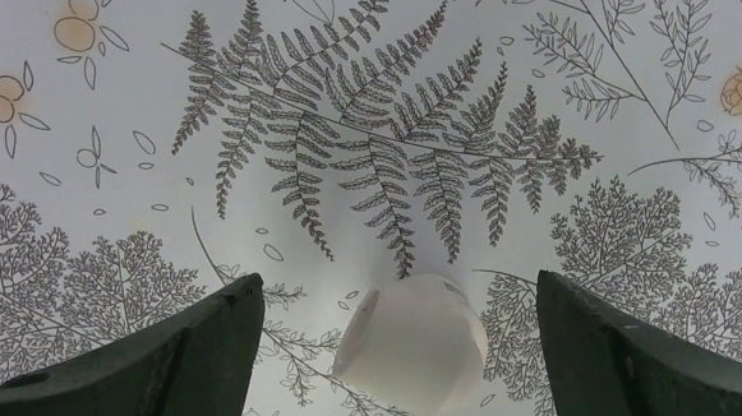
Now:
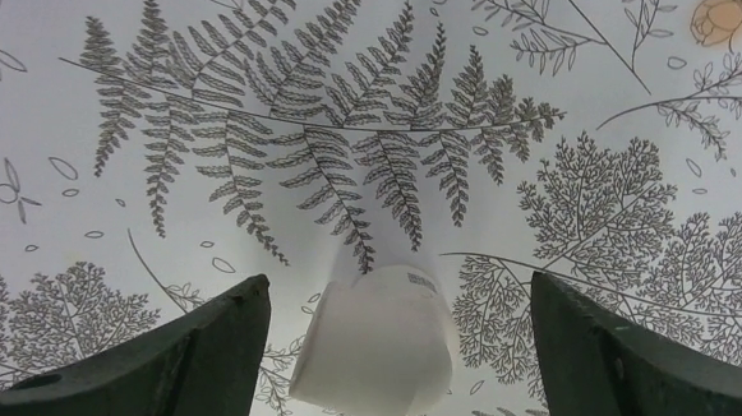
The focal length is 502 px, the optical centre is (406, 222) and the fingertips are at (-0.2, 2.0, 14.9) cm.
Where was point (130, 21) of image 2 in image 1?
[231, 20]
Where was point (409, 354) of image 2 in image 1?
[446, 349]
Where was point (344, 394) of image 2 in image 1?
[385, 384]
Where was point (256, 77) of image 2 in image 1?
[333, 85]
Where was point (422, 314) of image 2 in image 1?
[459, 316]
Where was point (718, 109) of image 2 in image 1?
[736, 172]
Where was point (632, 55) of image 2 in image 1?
[667, 114]
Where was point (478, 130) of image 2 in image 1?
[523, 161]
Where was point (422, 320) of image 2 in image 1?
[459, 322]
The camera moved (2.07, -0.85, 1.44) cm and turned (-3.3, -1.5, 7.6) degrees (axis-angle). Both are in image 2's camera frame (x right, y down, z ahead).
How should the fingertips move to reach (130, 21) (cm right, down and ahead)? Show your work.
Match in image 1: (231, 20)
Lens distortion: small
Corrected for the turn = (231, 20) rotated by (3.3, 1.5, -7.6) degrees = (214, 13)
Disparity in x = 214 - 130 = 84 px
Pixels from centre = 214 - 406 = -192 px
Depth = (focal length * move right - pixels from centre * move ahead) / disparity = (502 * 2.07 - (-192) * 1.44) / 84 = (1039.14 - (-276.48)) / 84 = 1315.62 / 84 = 15.7 cm
Right of the camera = (x - centre x) * depth / focal length = (130 - 406) * 15.7 / 502 = -8.6 cm
Down from the camera = (y - centre y) * depth / focal length = (21 - 222) * 15.7 / 502 = -6.3 cm
Offset = (right, down, depth) - fingertips = (-8.6, -6.3, 15.7) - (-0.2, 2.0, 14.9) = (-8.4, -8.3, 0.8) cm
Would closing now pinch that exact spot? no
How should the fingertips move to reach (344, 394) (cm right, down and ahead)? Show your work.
Match in image 1: (385, 384)
Lens distortion: small
Corrected for the turn = (385, 384) rotated by (3.3, 1.5, -7.6) degrees = (418, 353)
Disparity in x = 418 - 344 = 74 px
Pixels from centre = 418 - 406 = 12 px
Depth = (focal length * move right - pixels from centre * move ahead) / disparity = (502 * 2.07 - 12 * 1.44) / 74 = (1039.14 - 17.28) / 74 = 1021.86 / 74 = 13.8 cm
Right of the camera = (x - centre x) * depth / focal length = (344 - 406) * 13.8 / 502 = -1.7 cm
Down from the camera = (y - centre y) * depth / focal length = (394 - 222) * 13.8 / 502 = 4.7 cm
Offset = (right, down, depth) - fingertips = (-1.7, 4.7, 13.8) - (-0.2, 2.0, 14.9) = (-1.5, 2.7, -1.1) cm
Would closing now pinch that exact spot? maybe
